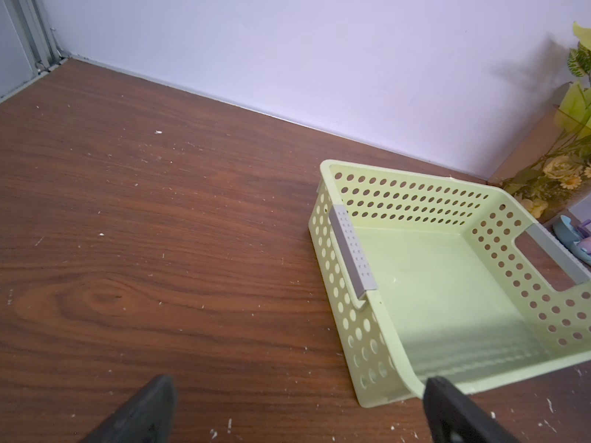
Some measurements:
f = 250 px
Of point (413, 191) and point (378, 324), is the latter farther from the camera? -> No
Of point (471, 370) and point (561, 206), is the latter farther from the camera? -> Yes
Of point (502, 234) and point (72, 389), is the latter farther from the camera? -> No
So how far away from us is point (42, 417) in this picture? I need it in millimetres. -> 145 mm
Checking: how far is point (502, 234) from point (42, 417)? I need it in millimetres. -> 501 mm
